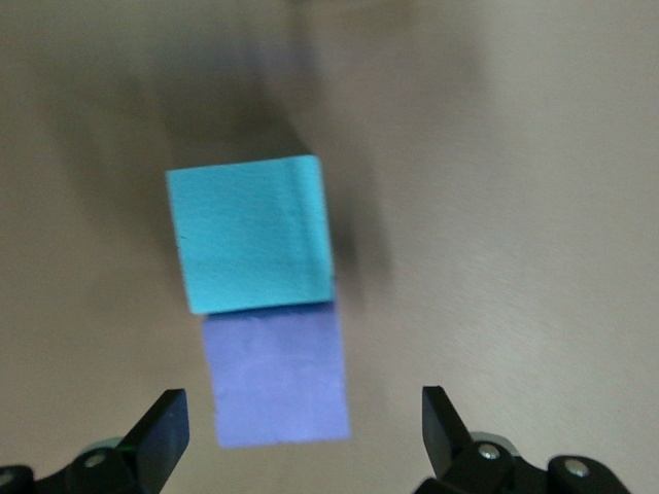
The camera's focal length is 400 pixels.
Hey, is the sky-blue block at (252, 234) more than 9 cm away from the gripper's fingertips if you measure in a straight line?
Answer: No.
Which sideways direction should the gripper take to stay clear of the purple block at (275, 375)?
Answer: Right.
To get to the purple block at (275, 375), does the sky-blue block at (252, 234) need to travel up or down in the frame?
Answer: Down.
